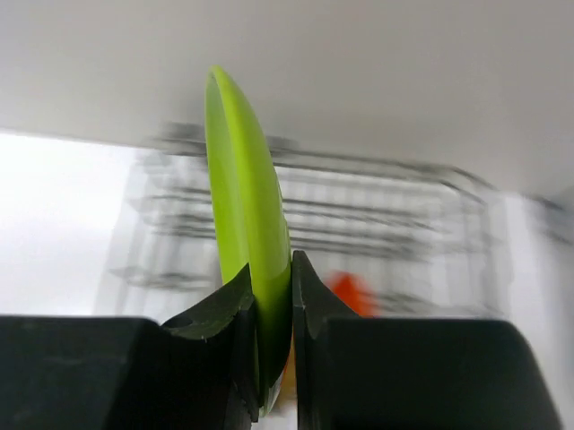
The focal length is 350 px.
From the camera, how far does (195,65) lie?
38.7cm

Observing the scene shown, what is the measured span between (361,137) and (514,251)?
286mm

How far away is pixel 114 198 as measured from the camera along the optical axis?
0.502 m

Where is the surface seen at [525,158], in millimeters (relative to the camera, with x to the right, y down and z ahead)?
(304, -72, 460)

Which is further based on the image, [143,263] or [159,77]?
[143,263]

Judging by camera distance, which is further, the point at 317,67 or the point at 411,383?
the point at 317,67

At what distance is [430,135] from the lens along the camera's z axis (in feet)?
1.454

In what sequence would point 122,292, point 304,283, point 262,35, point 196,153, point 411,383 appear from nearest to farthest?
1. point 411,383
2. point 304,283
3. point 262,35
4. point 122,292
5. point 196,153

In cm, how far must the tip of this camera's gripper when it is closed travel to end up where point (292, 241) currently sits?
34.5

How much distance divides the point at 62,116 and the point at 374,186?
0.468 meters

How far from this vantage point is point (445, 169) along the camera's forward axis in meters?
0.503

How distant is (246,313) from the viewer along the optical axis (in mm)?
84

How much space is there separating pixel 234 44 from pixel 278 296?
12.83 inches

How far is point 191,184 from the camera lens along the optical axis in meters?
0.517

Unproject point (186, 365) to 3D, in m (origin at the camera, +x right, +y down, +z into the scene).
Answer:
(-0.015, 0.021, 0.048)

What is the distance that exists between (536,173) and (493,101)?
175 millimetres

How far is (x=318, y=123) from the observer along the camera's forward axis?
44.8 centimetres

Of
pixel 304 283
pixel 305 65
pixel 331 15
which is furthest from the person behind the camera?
pixel 305 65

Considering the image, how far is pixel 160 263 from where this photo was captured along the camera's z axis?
0.470 meters

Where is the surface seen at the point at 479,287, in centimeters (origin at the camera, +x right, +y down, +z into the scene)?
(25.6, 10.4, 48.6)

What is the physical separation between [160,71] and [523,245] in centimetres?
54.9

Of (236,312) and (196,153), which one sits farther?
(196,153)

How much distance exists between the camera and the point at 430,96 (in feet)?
1.262

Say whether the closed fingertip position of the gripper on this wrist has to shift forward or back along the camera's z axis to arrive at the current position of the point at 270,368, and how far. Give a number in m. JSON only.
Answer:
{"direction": "back", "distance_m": 0.050}

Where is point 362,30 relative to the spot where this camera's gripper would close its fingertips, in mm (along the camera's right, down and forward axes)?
(69, -187, 174)

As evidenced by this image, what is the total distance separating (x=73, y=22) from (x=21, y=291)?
333mm

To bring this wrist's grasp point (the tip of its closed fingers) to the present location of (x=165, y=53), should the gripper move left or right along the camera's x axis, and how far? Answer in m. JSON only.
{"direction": "left", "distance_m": 0.133}
